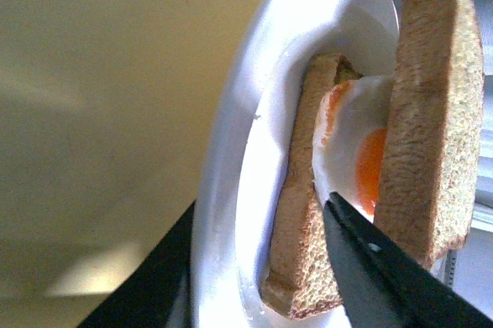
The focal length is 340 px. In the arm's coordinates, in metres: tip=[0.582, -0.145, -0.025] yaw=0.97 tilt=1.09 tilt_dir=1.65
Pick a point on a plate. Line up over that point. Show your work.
Plate: pixel (329, 1)
Going straight down, the gripper lands at: (187, 193)
Error right in the image ≈ 0.032 m
Error up in the image ≈ 0.074 m
Image right, in the arm's axes = (cos(yaw), sin(yaw)) = (cos(0.97), sin(0.97)) = (0.565, 0.825)
Image up, in the arm's axes = (-sin(yaw), cos(yaw)) = (-0.825, 0.565)
Move = error right × image right + error up × image up = 0.032 × (0.565, 0.825) + 0.074 × (-0.825, 0.565) = (-0.043, 0.068) m
New position = tip + move = (0.582, -0.145) + (-0.043, 0.068) = (0.539, -0.077) m
Distance to move = √((-0.043)² + 0.068²) = 0.080 m
Lined up already (within 0.02 m)? 0.080 ≥ 0.02, so no
